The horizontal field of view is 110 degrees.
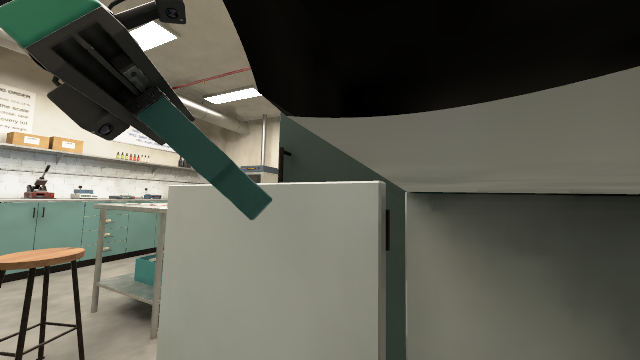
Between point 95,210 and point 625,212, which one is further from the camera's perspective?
point 95,210

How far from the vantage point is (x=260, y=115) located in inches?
210.89

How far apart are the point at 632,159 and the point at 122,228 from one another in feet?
14.769

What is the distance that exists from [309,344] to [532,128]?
0.289 meters

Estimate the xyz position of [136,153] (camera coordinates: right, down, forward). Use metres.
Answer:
(-3.337, -0.482, 4.095)

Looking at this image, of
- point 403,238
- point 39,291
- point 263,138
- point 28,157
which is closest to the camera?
point 403,238

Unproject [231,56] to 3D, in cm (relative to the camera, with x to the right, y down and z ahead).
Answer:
(-121.8, -169.9, 309.9)

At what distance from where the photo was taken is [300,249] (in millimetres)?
259

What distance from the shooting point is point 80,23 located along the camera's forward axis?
129 mm

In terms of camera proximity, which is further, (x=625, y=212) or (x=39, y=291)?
(x=39, y=291)

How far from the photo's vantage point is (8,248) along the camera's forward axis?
2408mm

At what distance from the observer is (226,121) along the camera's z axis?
4.950 meters

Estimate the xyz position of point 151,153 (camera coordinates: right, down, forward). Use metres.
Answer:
(-3.236, -0.509, 4.325)

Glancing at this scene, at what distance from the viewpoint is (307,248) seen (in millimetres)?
254

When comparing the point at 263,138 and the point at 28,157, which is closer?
the point at 28,157

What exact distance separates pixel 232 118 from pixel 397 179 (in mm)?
5611

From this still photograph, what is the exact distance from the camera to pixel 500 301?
0.178 meters

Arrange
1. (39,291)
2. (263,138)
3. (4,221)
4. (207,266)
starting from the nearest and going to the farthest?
1. (207,266)
2. (39,291)
3. (4,221)
4. (263,138)

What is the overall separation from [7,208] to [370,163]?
410.7cm

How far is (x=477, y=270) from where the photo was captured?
185mm

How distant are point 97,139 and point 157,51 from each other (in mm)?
1837

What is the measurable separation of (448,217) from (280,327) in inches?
8.84

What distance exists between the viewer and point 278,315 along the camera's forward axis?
10.64 inches
